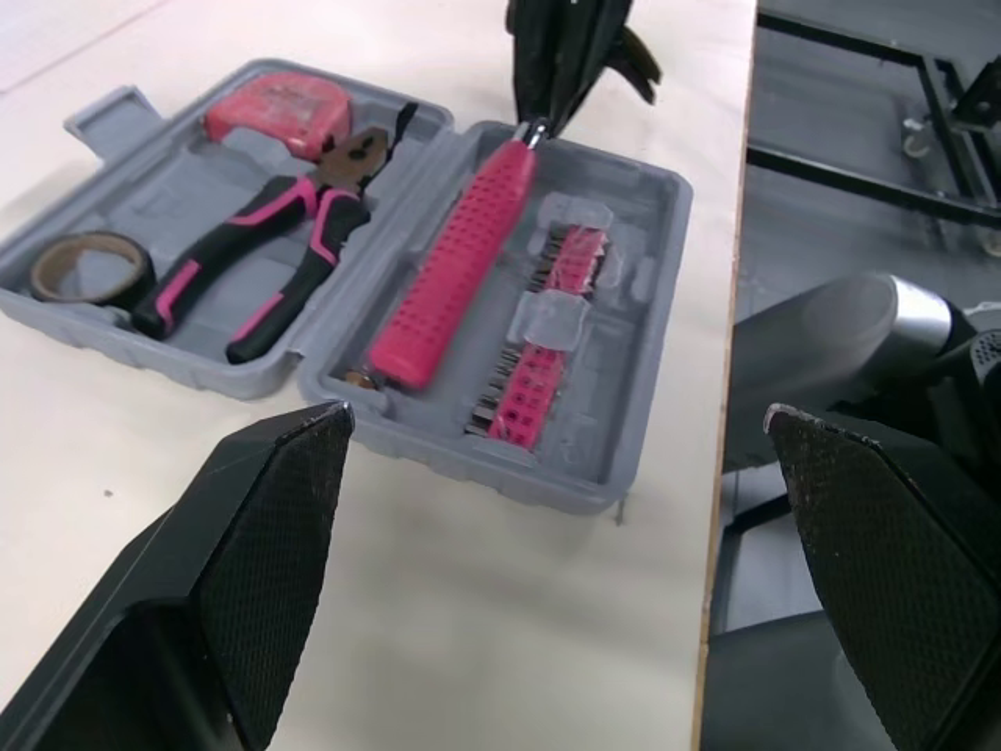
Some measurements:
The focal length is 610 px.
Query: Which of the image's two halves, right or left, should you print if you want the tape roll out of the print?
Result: Right.
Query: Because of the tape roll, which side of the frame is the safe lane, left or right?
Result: Right.
